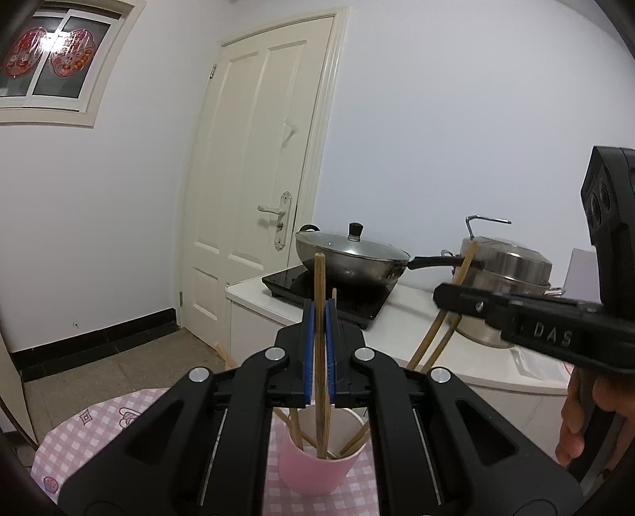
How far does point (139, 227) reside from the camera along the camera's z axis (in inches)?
46.87

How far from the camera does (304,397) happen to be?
66 millimetres

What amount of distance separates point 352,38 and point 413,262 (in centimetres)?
103.9

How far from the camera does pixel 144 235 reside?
123.3 cm

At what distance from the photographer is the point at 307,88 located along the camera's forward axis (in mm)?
946

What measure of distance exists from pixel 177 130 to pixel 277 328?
143.0 cm

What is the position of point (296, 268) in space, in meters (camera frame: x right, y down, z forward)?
(-0.066, 0.065, 0.687)

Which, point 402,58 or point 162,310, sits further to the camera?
point 162,310

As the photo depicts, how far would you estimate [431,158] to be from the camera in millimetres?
769

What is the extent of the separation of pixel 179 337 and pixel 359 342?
5.683 ft

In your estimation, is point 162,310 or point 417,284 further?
point 162,310

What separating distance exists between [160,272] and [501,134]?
1.961m

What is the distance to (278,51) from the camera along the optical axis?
39.29 inches

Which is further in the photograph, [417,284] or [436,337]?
[417,284]

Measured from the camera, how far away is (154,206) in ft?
4.113

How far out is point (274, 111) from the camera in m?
1.032

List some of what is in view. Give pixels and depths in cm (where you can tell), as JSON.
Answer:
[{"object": "pink checked tablecloth", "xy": [95, 424]}, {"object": "closed white door", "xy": [253, 190], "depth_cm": 111.6}, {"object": "pink cup", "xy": [313, 472]}]

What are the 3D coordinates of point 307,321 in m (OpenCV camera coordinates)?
(-0.005, 0.031, 0.098)
